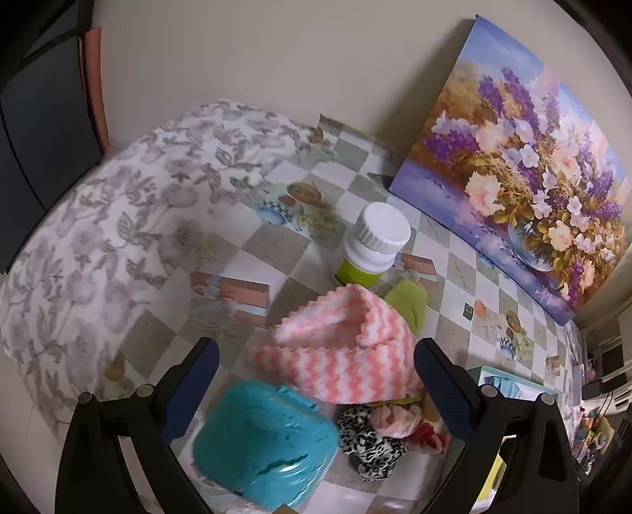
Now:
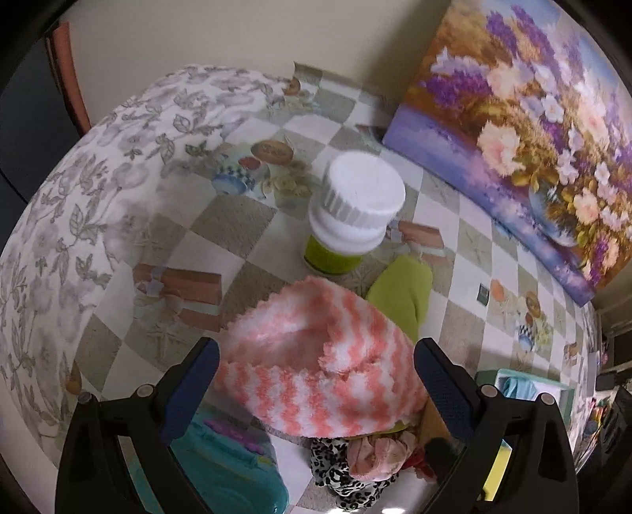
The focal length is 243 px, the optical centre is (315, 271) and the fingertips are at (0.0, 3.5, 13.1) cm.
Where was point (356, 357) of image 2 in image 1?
[381, 335]
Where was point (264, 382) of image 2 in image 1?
[312, 359]
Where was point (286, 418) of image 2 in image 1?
[328, 386]
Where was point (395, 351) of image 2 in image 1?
[404, 336]
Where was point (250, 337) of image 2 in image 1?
[299, 328]
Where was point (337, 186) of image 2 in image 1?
[369, 223]
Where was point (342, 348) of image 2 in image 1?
[373, 327]
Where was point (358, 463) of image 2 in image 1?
[381, 421]
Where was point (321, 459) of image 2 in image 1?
[348, 430]
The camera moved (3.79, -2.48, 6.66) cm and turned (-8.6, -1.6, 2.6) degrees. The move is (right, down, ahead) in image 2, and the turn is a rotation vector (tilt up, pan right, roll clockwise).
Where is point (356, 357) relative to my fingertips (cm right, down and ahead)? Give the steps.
Same point in image 1: (381, 335)
Lens distortion: small
With the camera's turn undone = (381, 335) rotated by (8.6, 1.6, -2.6) degrees = (388, 294)
Shift in y = 294 - 357 = -63 px
Pixels from centre = 294 - 271 = 23 px
Depth = (focal length × move down - pixels from centre × move ahead) / shift = (243 × (-2.48) - 23 × 6.66) / (-63) = (-602.64 - 153.18) / (-63) = -755.82 / (-63) = 12.0 cm
Right of the camera ≈ 2.2 cm
Down from the camera ≈ 4.5 cm
From the fingertips = (right, down, depth) - fingertips = (2.2, 4.5, 12.0) - (0.0, 3.5, 13.1) = (2.2, 1.0, -1.1) cm
Between the fingers? maybe
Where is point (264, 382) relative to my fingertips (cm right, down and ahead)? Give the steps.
Same point in image 1: (312, 359)
Lens distortion: too large to triangulate
Estimated depth ≈ 13.6 cm
Right of the camera ≈ -3.1 cm
Down from the camera ≈ 6.8 cm
From the fingertips = (right, down, depth) - fingertips = (-3.1, 6.8, 13.6) - (0.0, 3.5, 13.1) = (-3.1, 3.3, 0.5) cm
Between the fingers? no
